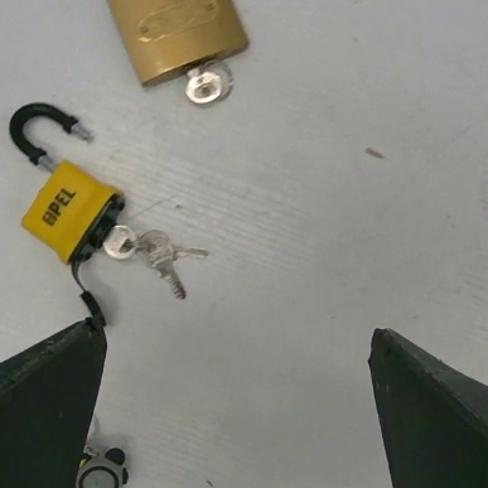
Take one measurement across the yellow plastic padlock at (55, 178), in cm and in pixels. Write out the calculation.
True span ~ 9.1 cm
Opposite edges: (18, 110), (95, 250)
Span in the image = sqrt((95 - 18)**2 + (250 - 110)**2) = 160 px
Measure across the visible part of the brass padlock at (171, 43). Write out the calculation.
True span ~ 6.6 cm
Opposite edges: (132, 60), (238, 17)
Span in the image = sqrt((238 - 132)**2 + (60 - 17)**2) = 114 px
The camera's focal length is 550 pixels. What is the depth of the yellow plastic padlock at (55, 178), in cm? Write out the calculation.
Depth = focal length * true span / span in the image = 550 * 9.1 / 160 = 31.3 cm
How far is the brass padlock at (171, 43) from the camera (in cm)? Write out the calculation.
Depth = focal length * true span / span in the image = 550 * 6.6 / 114 = 31.8 cm
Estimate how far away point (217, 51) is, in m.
0.308
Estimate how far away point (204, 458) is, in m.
0.328
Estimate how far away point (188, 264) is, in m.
0.324
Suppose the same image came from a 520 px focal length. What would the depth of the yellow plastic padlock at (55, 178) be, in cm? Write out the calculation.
Depth = focal length * true span / span in the image = 520 * 9.1 / 160 = 29.6 cm
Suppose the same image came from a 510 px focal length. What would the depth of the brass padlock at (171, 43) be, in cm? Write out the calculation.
Depth = focal length * true span / span in the image = 510 * 6.6 / 114 = 29.5 cm
